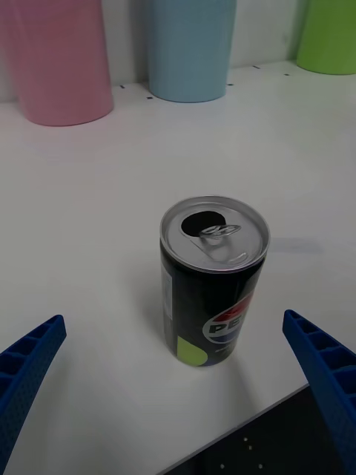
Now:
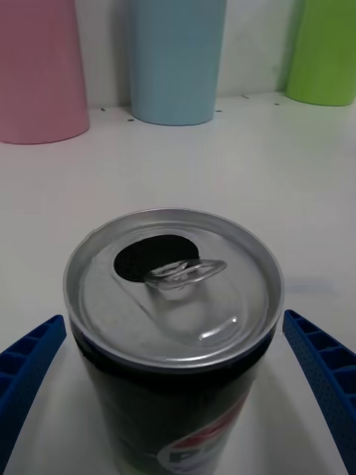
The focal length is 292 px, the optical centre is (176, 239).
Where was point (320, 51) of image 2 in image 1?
[330, 19]
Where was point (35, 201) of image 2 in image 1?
[82, 178]
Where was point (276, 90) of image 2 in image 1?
[287, 58]
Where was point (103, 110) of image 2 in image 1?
[122, 87]
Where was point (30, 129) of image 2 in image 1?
[65, 112]
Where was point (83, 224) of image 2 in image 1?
[123, 196]
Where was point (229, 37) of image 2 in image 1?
[241, 8]
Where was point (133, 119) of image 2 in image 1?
[152, 96]
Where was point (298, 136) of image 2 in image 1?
[303, 110]
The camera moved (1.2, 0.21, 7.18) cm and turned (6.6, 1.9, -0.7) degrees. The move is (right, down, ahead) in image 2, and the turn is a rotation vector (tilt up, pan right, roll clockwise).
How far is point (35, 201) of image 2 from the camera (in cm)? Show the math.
Match in image 1: (82, 178)
Lens distortion: small
Corrected for the turn = (82, 178) rotated by (-6.6, -1.9, 0.7) degrees = (73, 211)
Parallax in x = 73 − 35 = 38 px
Pixels from centre = 73 − 176 = -103 px
Depth = (focal length × move right − pixels from centre × move ahead) ÷ parallax = (292 × 1.2 − (-103) × 7.18) ÷ 38 = (350.4 − (-739.54)) ÷ 38 = 1089.94 ÷ 38 = 28.7 cm
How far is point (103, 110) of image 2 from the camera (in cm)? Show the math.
Match in image 1: (122, 87)
Lens distortion: small
Corrected for the turn = (122, 87) rotated by (-6.6, -1.9, 0.7) degrees = (117, 126)
Parallax in y = 126 − 110 = 16 px
Pixels from centre = 126 − 239 = -113 px
Depth = (focal length × move down − pixels from centre × move ahead) ÷ parallax = (292 × 0.21 − (-113) × 7.18) ÷ 16 = (61.32 − (-811.34)) ÷ 16 = 872.66 ÷ 16 = 54.5 cm
